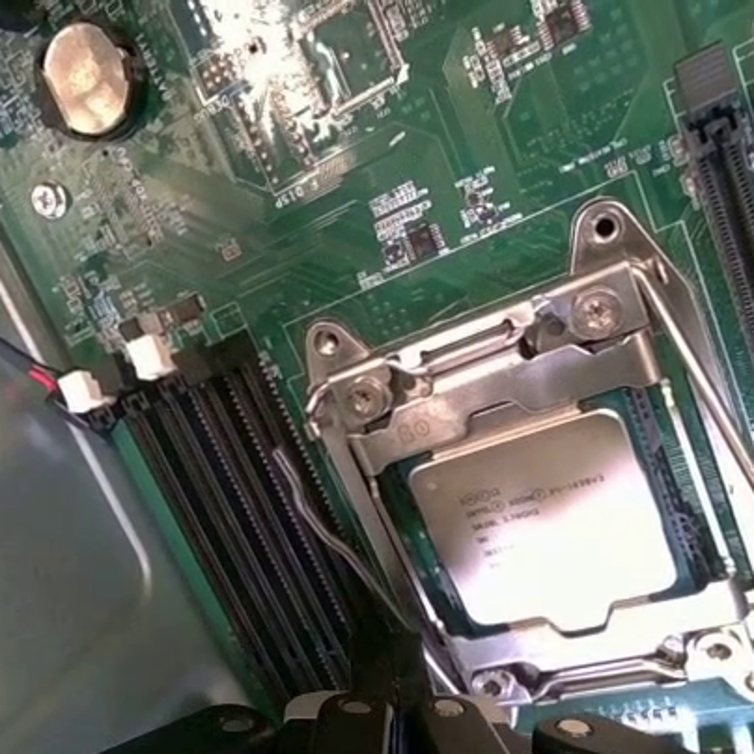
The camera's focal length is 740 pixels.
Tell me how wide the cpu is. Measure in m.

about 0.043 m

how far is it the coin battery located at x=88, y=81 to the cpu located at x=557, y=532
Measure in m.

about 0.129 m

Tell me the distance between the camera and the cpu. Measure in m.

about 0.143 m

